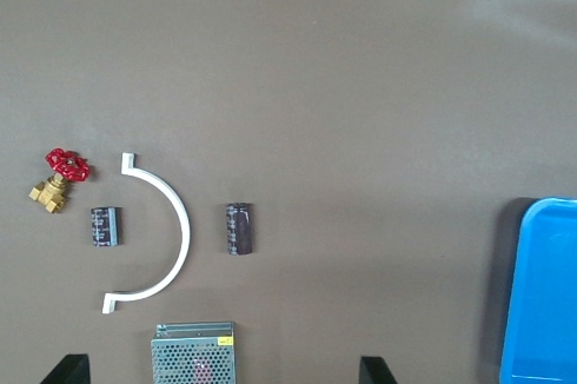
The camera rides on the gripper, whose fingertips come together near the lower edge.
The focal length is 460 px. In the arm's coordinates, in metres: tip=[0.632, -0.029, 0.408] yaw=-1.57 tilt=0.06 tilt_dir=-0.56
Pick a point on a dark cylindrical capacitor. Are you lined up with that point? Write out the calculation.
Dark cylindrical capacitor: pixel (241, 226)
Where the gripper would land: (235, 249)
Gap right in the picture ≈ 0.008 m
Gap up in the picture ≈ 0.027 m
Picture right, in the arm's axes = (cos(yaw), sin(yaw)) = (cos(-1.57), sin(-1.57)) = (0.001, -1.000)
Picture up, in the arm's axes = (-sin(yaw), cos(yaw)) = (1.000, 0.001)
Move = gap right × picture right + gap up × picture up = 0.008 × (0.001, -1.000) + 0.027 × (1.000, 0.001) = (0.027, -0.008) m
New position = tip + move = (0.632, -0.029) + (0.027, -0.008) = (0.659, -0.037) m
Length of the move = √(0.027² + (-0.008)²) = 0.028 m
Lined up (within 0.02 m)? 0.028 ≥ 0.02, so no
